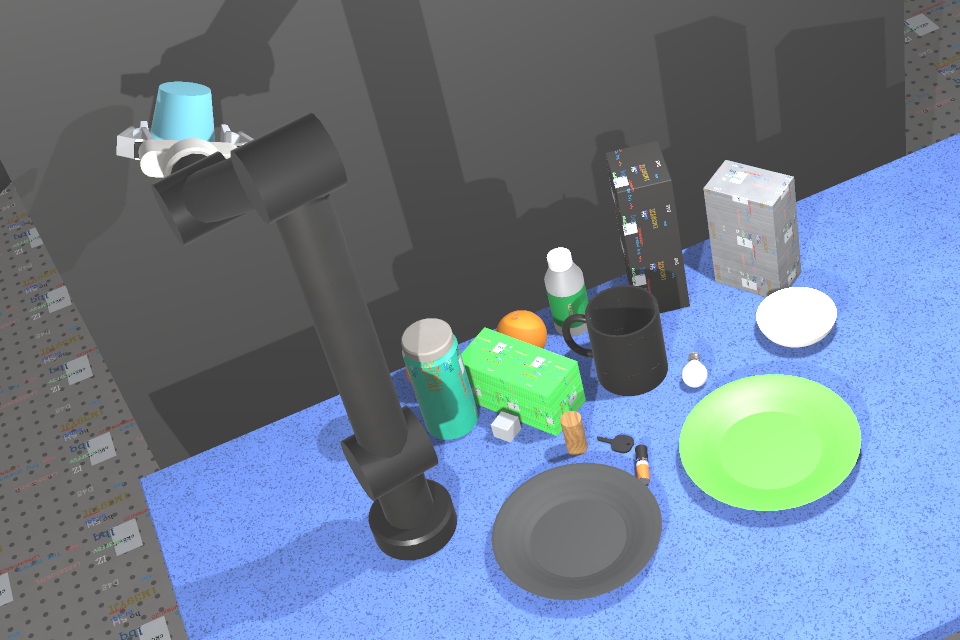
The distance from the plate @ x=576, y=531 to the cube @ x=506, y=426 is 0.17 meters.
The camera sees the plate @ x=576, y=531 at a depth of 1.79 meters.
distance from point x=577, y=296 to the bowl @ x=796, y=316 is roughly 0.27 meters
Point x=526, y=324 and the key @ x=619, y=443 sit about 0.20 meters from each other.
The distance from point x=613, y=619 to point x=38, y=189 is 0.95 meters.
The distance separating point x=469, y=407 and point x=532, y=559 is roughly 0.22 meters.
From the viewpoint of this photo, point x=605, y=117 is 2.36 meters away.
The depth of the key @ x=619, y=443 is 1.87 meters.
